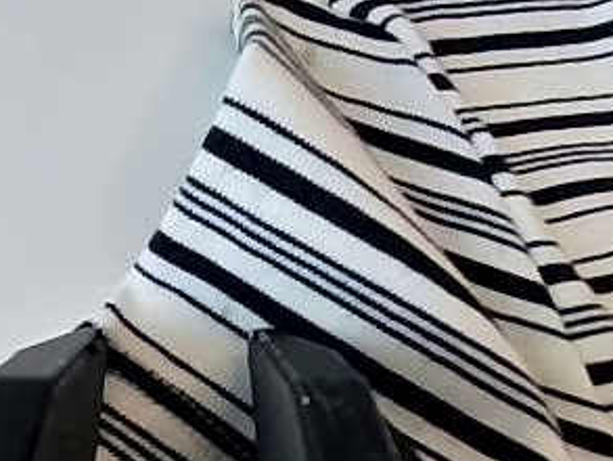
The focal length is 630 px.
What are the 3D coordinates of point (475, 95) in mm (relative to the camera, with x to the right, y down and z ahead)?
(35, -28, 151)

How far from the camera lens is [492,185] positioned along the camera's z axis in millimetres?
132

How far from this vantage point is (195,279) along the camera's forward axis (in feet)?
0.353

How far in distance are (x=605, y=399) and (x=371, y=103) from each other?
0.229 feet

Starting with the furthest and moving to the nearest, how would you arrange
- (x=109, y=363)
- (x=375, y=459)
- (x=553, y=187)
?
(x=553, y=187) > (x=109, y=363) > (x=375, y=459)

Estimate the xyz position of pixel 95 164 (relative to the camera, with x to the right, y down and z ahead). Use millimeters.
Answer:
(-40, -13, 120)

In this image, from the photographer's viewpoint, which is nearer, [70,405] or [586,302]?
[70,405]

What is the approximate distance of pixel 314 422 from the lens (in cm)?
6.8

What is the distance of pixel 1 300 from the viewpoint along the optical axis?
104mm

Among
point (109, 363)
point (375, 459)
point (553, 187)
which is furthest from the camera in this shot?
point (553, 187)

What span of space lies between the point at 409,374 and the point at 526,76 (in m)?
0.085

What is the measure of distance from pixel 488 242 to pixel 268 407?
0.206 feet

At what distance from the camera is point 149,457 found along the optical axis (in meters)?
0.093

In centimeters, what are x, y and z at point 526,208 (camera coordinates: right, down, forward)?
(4.0, -0.3, 13.0)

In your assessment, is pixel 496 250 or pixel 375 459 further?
pixel 496 250

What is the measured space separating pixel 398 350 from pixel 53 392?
5.8 centimetres

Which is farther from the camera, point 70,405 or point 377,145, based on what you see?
point 377,145

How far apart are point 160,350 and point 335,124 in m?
0.052

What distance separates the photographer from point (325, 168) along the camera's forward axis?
0.115m

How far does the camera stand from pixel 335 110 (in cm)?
13.0

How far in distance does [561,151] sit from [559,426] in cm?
6.2

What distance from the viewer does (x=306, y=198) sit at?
113mm

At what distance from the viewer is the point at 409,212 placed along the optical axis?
0.115 m
